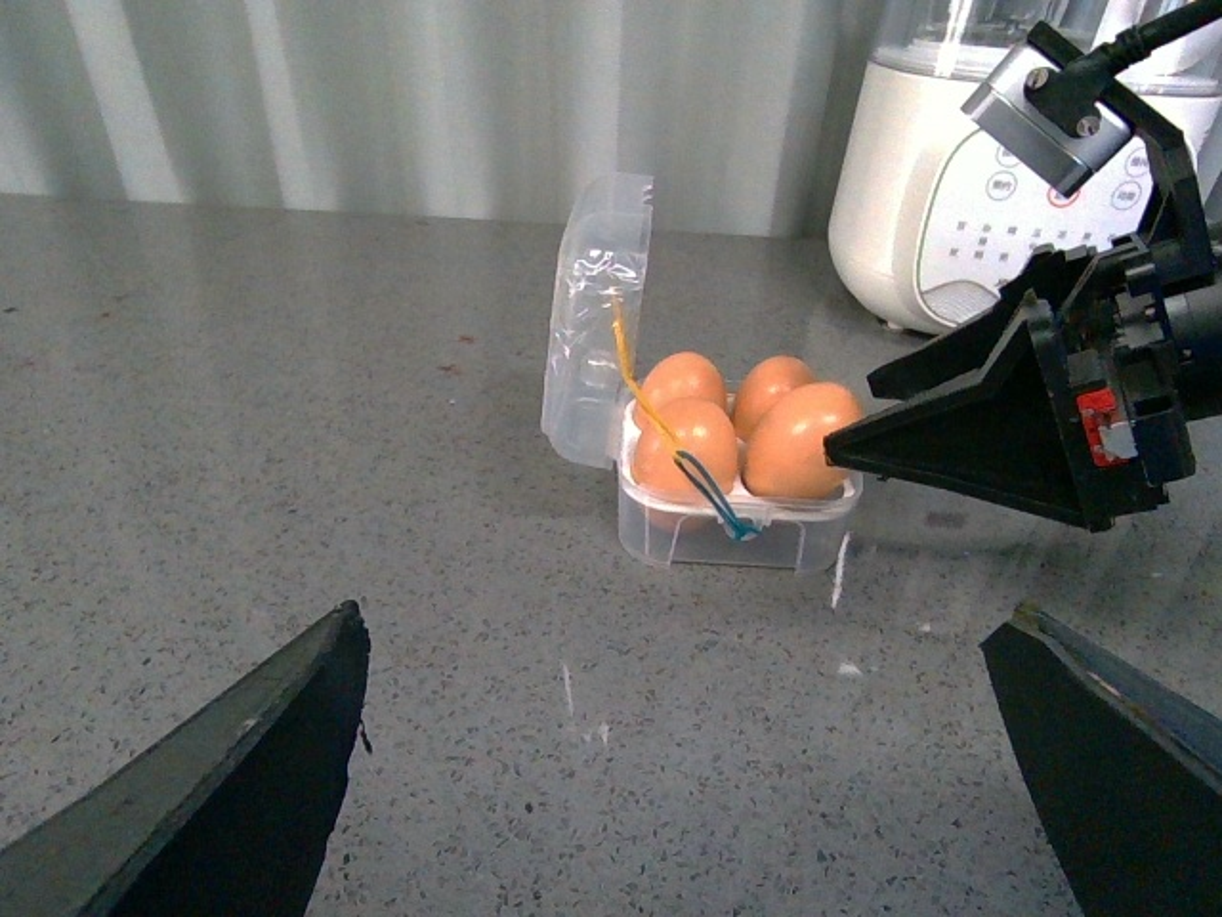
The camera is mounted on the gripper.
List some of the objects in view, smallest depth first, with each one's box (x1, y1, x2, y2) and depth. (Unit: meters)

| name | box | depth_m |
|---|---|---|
| brown egg | [632, 397, 737, 502] | 0.291 |
| brown egg | [743, 382, 863, 499] | 0.297 |
| clear plastic egg carton | [617, 401, 863, 573] | 0.300 |
| brown egg | [634, 352, 727, 428] | 0.327 |
| brown egg | [731, 355, 815, 439] | 0.330 |
| white kitchen appliance | [829, 0, 1222, 332] | 0.460 |

